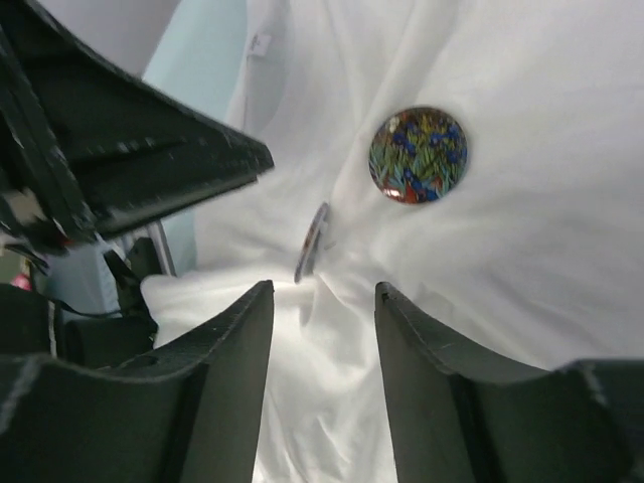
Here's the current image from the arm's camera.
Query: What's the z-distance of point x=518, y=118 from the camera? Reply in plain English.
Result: In camera coordinates, point x=518, y=118 has a depth of 15.3 cm.
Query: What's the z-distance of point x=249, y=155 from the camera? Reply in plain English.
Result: In camera coordinates, point x=249, y=155 has a depth of 17.4 cm.
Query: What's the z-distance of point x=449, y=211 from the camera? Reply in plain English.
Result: In camera coordinates, point x=449, y=211 has a depth of 16.7 cm.
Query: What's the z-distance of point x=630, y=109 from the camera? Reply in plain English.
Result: In camera coordinates, point x=630, y=109 has a depth of 12.9 cm.
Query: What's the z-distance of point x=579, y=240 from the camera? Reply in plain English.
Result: In camera coordinates, point x=579, y=240 has a depth of 13.6 cm.
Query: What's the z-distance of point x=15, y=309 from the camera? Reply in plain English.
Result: In camera coordinates, point x=15, y=309 has a depth of 24.6 cm.
